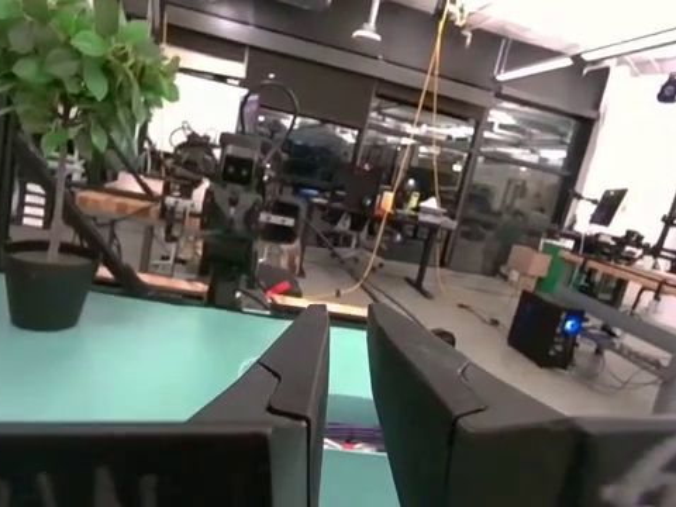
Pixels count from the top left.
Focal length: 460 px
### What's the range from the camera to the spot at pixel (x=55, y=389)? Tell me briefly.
The spot at pixel (x=55, y=389) has a depth from the camera of 0.436 m.

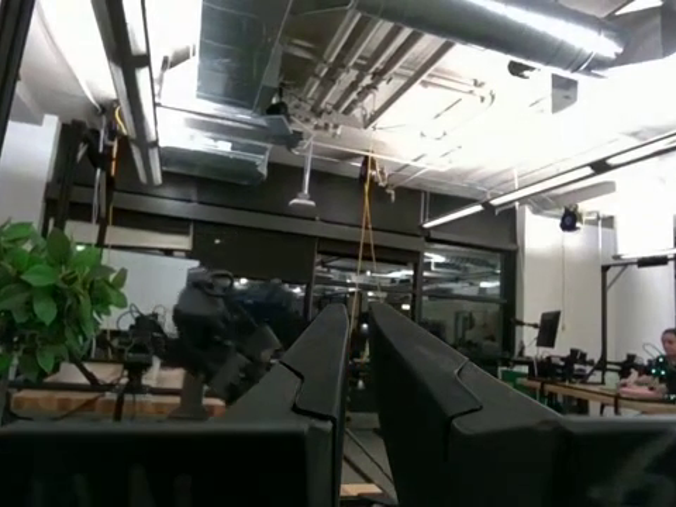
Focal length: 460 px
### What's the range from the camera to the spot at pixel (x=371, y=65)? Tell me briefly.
The spot at pixel (x=371, y=65) has a depth from the camera of 3.251 m.

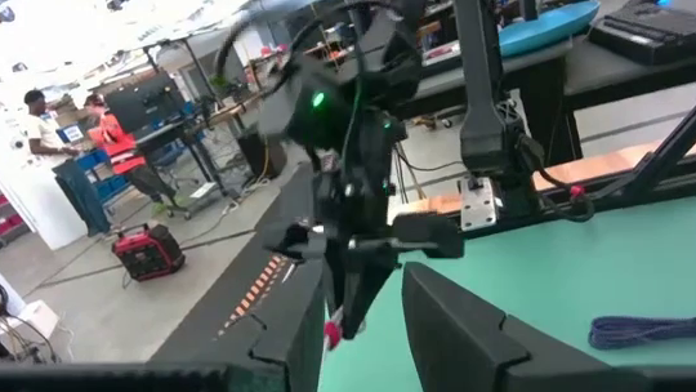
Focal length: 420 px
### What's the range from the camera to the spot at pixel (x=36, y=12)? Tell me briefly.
The spot at pixel (x=36, y=12) has a depth from the camera of 4.567 m.

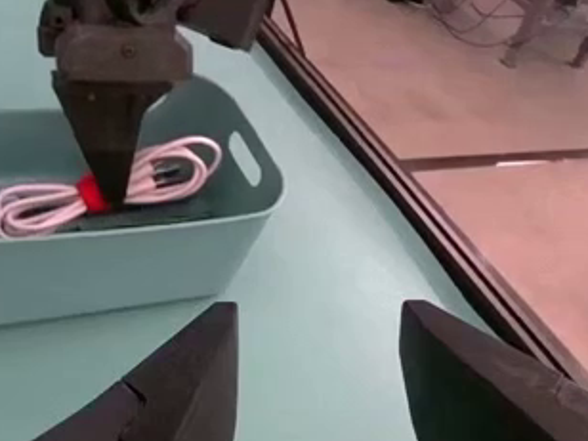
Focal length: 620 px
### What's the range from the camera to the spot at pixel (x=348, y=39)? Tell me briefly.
The spot at pixel (x=348, y=39) has a depth from the camera of 2.717 m.

